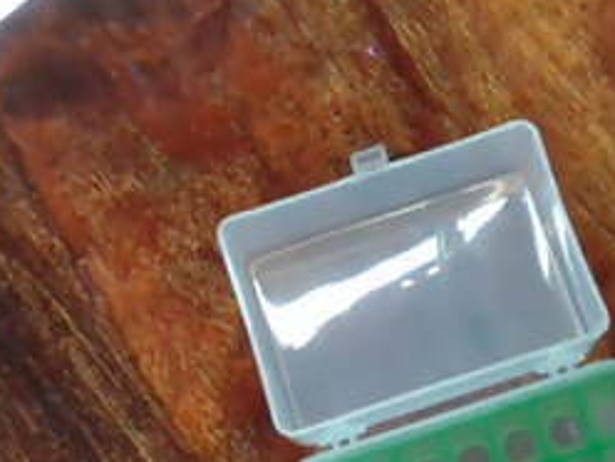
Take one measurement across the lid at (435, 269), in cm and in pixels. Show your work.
Physical size ≈ 14.8 cm
Edges: (249, 331), (569, 225)
Size in pixels = √((569 - 249)² + (331 - 225)²) = 337 px
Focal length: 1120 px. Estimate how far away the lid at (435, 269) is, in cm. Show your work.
Depth = focal length · physical size / size in pixels = 1120 · 14.8 / 337 = 49.2 cm
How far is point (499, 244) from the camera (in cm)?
50.6
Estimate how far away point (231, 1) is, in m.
0.520
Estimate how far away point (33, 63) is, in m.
0.521
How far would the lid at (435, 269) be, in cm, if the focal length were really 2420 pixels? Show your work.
Depth = focal length · physical size / size in pixels = 2420 · 14.8 / 337 = 106.3 cm
